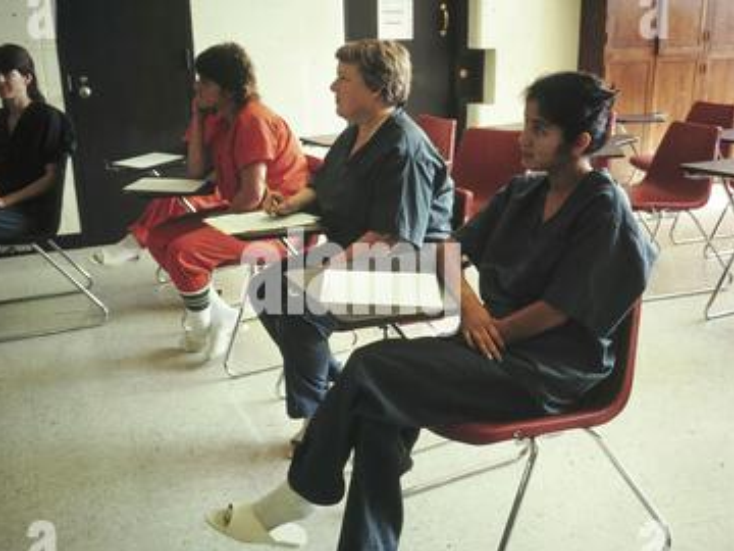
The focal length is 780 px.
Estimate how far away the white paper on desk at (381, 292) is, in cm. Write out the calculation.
Endpoints: (319, 291), (441, 295)
True size: about 26.0 cm
Apparent size = sqrt((441 - 319)^2 + (295 - 291)^2) = 122 px
Distance = focal length * true size / apparent size = 780 * 26.0 / 122 = 166.2 cm
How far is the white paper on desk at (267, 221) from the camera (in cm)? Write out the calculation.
Endpoints: (203, 222), (317, 217)
True size: about 33.1 cm
Apparent size = sqrt((317 - 203)^2 + (222 - 217)^2) = 114 px
Distance = focal length * true size / apparent size = 780 * 33.1 / 114 = 226.5 cm
